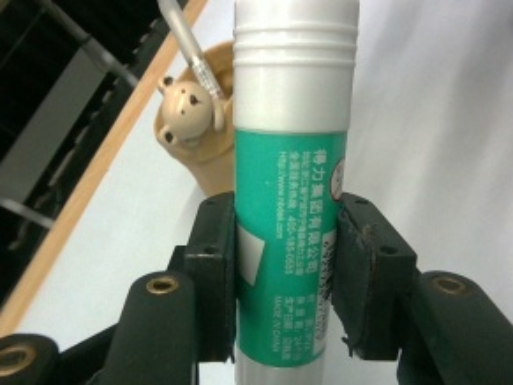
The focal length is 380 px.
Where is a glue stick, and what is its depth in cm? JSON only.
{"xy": [295, 34], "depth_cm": 7.6}
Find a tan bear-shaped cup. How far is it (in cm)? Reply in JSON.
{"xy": [193, 124], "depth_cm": 18.6}
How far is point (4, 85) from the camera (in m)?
1.47
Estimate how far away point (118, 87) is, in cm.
212.1
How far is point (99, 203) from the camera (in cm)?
39.0
